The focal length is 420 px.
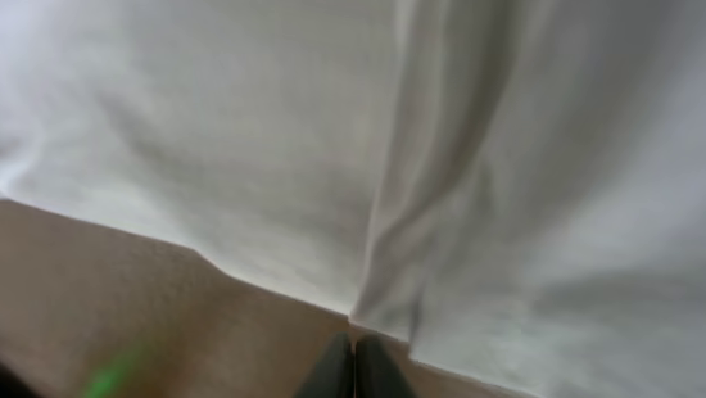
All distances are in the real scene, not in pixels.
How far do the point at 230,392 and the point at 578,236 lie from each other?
0.151 meters

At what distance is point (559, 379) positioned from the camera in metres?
0.109

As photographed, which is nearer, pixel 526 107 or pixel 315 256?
pixel 526 107

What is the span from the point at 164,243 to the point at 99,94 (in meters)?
0.054

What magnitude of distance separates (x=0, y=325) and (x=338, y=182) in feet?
0.836

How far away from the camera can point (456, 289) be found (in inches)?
4.21

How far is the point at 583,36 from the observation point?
0.077 m

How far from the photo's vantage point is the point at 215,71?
0.364 ft

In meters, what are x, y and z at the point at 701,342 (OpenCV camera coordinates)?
(0.077, 0.032, 0.091)

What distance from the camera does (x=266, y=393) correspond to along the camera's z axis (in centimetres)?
16.6

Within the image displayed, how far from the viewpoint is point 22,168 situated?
15.5 cm

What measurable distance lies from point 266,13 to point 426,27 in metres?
0.040

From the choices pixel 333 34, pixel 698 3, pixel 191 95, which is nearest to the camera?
pixel 698 3

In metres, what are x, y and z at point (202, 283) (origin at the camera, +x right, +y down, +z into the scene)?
(-0.055, 0.031, 0.152)

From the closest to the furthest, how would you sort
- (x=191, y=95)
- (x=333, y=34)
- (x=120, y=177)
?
(x=333, y=34) < (x=191, y=95) < (x=120, y=177)

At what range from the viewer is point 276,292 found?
0.133 meters

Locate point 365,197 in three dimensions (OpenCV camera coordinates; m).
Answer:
(0.003, 0.000, 0.108)

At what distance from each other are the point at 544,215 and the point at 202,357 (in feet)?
0.482

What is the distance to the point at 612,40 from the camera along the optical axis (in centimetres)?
7.6

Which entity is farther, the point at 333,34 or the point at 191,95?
the point at 191,95

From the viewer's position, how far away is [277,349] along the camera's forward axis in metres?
0.151

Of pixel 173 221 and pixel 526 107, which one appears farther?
pixel 173 221

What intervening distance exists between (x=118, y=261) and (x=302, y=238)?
94 mm
